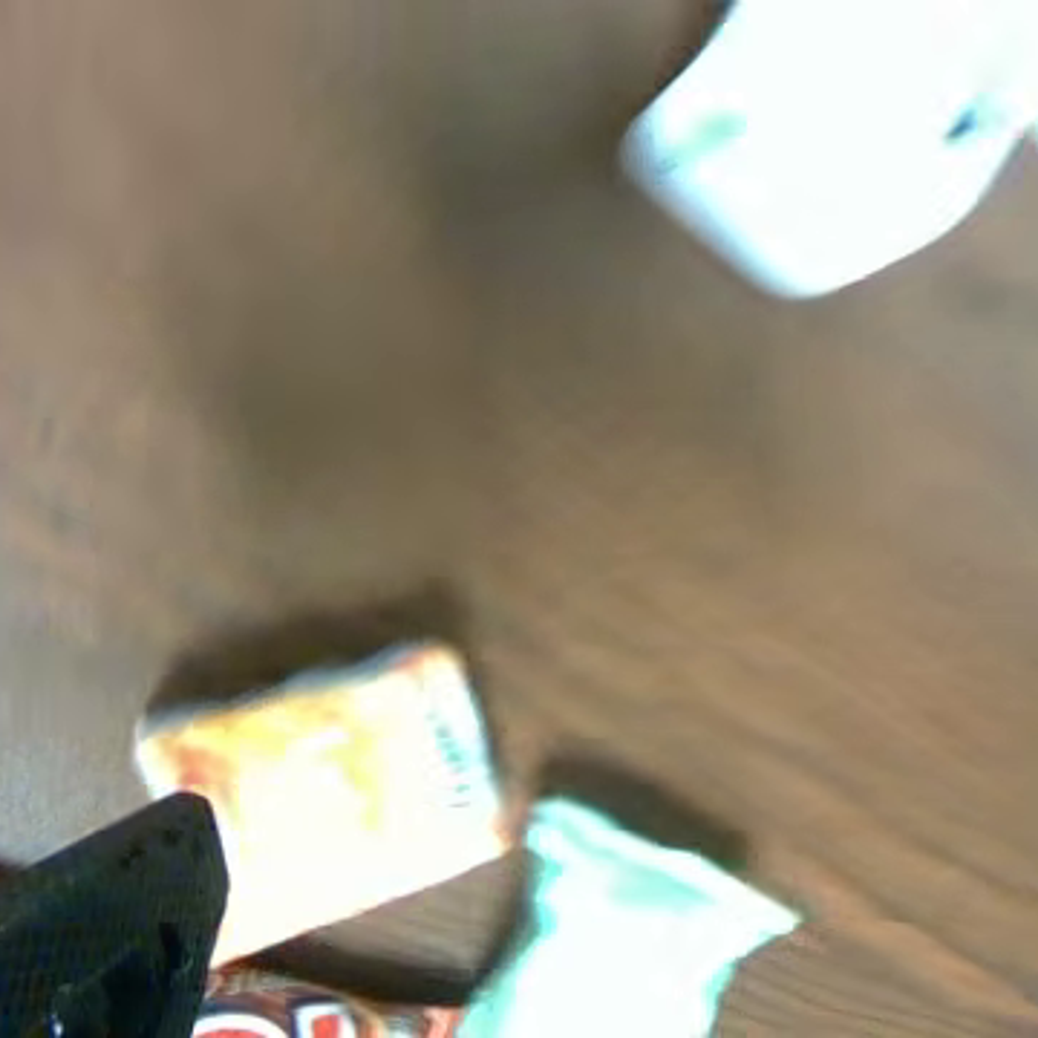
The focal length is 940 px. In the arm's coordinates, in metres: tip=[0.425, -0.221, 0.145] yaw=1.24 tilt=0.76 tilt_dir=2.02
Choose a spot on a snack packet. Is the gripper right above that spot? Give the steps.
Snack packet: pixel (338, 765)
Going straight down, the gripper lands at: (308, 688)
Error right in the picture ≈ 0.007 m
Error up in the picture ≈ -0.018 m
Picture right, in the arm's axes = (cos(yaw), sin(yaw)) = (cos(1.24), sin(1.24)) = (0.325, 0.946)
Picture up, in the arm's axes = (-sin(yaw), cos(yaw)) = (-0.946, 0.325)
Move = error right × picture right + error up × picture up = 0.007 × (0.325, 0.946) + (-0.018) × (-0.946, 0.325) = (0.019, 0.001) m
New position = tip + move = (0.425, -0.221) + (0.019, 0.001) = (0.444, -0.220) m
Distance to move = √(0.019² + 0.001²) = 0.019 m
Lined up (within 0.02 m)? 0.019 < 0.02, so yes
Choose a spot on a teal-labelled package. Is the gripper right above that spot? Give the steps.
Teal-labelled package: pixel (644, 926)
Going straight down, the gripper lands at: (308, 688)
Error right in the picture ≈ 0.087 m
Error up in the picture ≈ -0.068 m
Picture right, in the arm's axes = (cos(yaw), sin(yaw)) = (cos(1.24), sin(1.24)) = (0.325, 0.946)
Picture up, in the arm's axes = (-sin(yaw), cos(yaw)) = (-0.946, 0.325)
Move = error right × picture right + error up × picture up = 0.087 × (0.325, 0.946) + (-0.068) × (-0.946, 0.325) = (0.093, 0.060) m
New position = tip + move = (0.425, -0.221) + (0.093, 0.060) = (0.518, -0.161) m
Distance to move = √(0.093² + 0.060²) = 0.111 m
Lined up (within 0.02 m)? 0.111 ≥ 0.02, so no
